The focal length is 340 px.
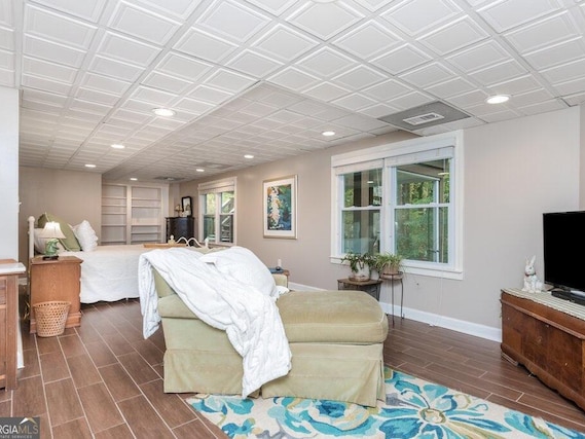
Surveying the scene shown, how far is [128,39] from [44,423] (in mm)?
2239

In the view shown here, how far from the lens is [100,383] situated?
2.44 m

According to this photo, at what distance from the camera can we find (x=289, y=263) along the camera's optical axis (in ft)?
18.7

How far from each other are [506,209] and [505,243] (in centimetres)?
33

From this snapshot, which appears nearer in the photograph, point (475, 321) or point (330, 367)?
point (330, 367)

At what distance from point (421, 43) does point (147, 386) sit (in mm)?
2842

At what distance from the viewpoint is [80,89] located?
2.81 metres

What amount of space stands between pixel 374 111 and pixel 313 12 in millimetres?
1592

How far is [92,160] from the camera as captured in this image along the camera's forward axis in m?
5.97

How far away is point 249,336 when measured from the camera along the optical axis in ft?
6.91

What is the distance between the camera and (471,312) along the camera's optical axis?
3.52m

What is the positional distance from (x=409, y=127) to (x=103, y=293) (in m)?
4.56

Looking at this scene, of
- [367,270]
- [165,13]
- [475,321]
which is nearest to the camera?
[165,13]

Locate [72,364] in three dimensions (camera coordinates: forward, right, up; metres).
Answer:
(2.78, -1.76, -1.16)

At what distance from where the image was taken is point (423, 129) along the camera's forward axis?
360 cm

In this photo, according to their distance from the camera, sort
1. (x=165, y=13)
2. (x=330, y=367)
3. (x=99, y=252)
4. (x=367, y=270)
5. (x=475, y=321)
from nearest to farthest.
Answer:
(x=165, y=13) → (x=330, y=367) → (x=475, y=321) → (x=367, y=270) → (x=99, y=252)

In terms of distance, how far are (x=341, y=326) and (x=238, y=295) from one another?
2.24 ft

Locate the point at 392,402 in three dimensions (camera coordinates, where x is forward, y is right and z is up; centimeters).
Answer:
(213, 63, -116)

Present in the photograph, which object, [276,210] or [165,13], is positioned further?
[276,210]

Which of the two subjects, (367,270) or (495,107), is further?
(367,270)

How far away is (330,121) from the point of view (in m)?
3.69

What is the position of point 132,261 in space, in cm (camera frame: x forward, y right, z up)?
(511, -237, -62)

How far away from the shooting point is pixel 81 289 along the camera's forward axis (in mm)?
4698
